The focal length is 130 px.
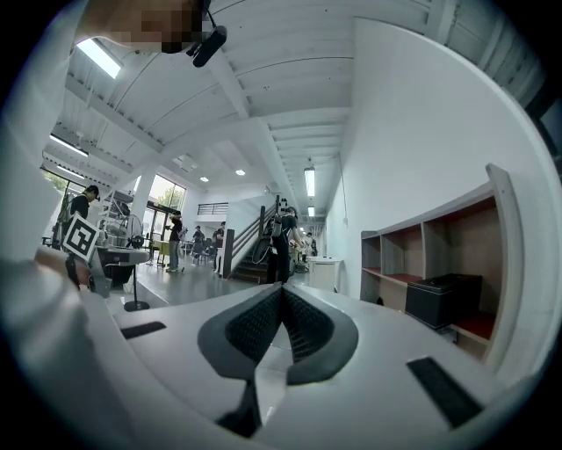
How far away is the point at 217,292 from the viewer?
6.877ft

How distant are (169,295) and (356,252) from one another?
272.6 cm

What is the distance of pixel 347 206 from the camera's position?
6.271ft

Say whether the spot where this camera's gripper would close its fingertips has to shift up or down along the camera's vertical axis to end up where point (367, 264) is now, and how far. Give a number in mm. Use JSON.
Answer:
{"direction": "down", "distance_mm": 265}

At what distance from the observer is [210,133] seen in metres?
1.570

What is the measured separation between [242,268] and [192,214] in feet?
12.419

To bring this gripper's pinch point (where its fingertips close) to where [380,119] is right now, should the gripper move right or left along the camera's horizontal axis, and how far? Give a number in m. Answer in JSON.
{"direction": "right", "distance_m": 0.672}

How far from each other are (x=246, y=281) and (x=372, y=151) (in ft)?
11.358

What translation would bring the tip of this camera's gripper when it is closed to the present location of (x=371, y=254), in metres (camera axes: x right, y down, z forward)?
(0.650, 0.196, 0.740)

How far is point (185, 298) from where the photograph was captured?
1.562 meters

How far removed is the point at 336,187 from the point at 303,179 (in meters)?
0.957

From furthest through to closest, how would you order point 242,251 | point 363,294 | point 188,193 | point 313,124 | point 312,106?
point 188,193 > point 242,251 > point 313,124 > point 312,106 > point 363,294

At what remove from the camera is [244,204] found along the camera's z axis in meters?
4.354

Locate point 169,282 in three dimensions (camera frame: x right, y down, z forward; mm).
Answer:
(-2244, 1224, 1979)

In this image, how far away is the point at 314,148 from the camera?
7.225 ft

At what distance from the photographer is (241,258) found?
3.869m

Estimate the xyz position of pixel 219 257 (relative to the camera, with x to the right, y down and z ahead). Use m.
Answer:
(-1.850, 1.086, 3.526)

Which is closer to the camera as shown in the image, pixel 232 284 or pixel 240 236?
pixel 232 284

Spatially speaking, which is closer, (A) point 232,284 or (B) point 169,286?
(B) point 169,286

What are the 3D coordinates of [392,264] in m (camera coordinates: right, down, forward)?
(0.552, 0.223, 0.546)

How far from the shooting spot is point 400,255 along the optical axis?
54.0 centimetres

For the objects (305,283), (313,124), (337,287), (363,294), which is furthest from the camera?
(305,283)

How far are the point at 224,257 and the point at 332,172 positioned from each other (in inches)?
135.61

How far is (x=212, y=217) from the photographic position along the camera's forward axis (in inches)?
205.91

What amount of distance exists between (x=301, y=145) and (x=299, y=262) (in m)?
4.284

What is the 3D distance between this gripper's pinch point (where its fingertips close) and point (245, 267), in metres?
3.826
